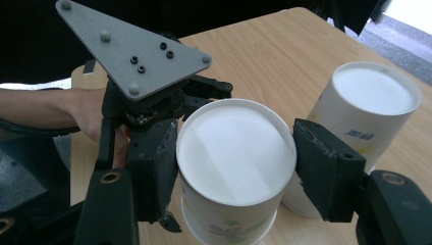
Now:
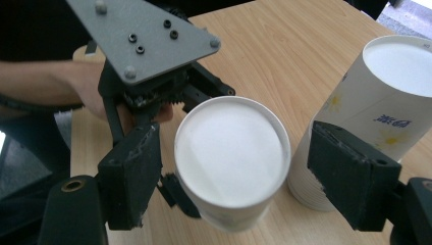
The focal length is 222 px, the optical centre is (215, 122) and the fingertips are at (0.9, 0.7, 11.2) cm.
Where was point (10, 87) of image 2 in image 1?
[13, 113]
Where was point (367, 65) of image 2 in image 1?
[337, 88]
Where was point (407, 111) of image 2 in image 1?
[370, 126]
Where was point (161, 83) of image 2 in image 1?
[160, 99]
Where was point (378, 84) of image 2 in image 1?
[345, 104]
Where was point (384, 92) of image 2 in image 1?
[351, 110]
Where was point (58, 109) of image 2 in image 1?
[57, 133]
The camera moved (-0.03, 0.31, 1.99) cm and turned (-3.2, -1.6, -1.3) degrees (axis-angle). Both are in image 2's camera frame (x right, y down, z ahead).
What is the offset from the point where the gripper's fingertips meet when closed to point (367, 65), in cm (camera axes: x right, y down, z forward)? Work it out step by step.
In image 1: (337, 88)
Lens distortion: small
With the camera's turn undone = (337, 88) rotated by (3.2, 1.6, 1.3) degrees = (347, 77)
Parallax in x = 347 - 367 = -20 px
Pixels from centre = 347 - 215 = 132 px
Depth = (focal length × move right - pixels from centre × move ahead) / parallax = (222 × (-0.03) - 132 × 1.99) / (-20) = (-6.66 - 262.68) / (-20) = -269.34 / (-20) = 13.5 cm
Right of the camera = (x - centre x) × depth / focal length = (367 - 215) × 13.5 / 222 = 9.2 cm
Down from the camera = (y - centre y) × depth / focal length = (65 - 122) × 13.5 / 222 = -3.5 cm
From the fingertips = (right, down, depth) - fingertips = (9.2, -3.5, 13.5) - (0.9, 0.7, 11.2) = (8.3, -4.2, 2.3) cm
Would the fingertips close on that exact spot? no
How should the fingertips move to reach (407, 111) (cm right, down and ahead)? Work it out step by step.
In image 1: (370, 126)
Lens distortion: small
With the camera's turn undone = (370, 126) rotated by (3.2, 1.6, 1.3) degrees = (379, 117)
Parallax in x = 379 - 407 = -28 px
Pixels from centre = 379 - 215 = 164 px
Depth = (focal length × move right - pixels from centre × move ahead) / parallax = (222 × (-0.03) - 164 × 1.99) / (-28) = (-6.66 - 326.36) / (-28) = -333.02 / (-28) = 11.9 cm
Right of the camera = (x - centre x) × depth / focal length = (407 - 215) × 11.9 / 222 = 10.3 cm
Down from the camera = (y - centre y) × depth / focal length = (111 - 122) × 11.9 / 222 = -0.6 cm
From the fingertips = (right, down, depth) - fingertips = (10.3, -0.6, 11.9) - (0.9, 0.7, 11.2) = (9.4, -1.3, 0.7) cm
Would the fingertips close on that exact spot? no
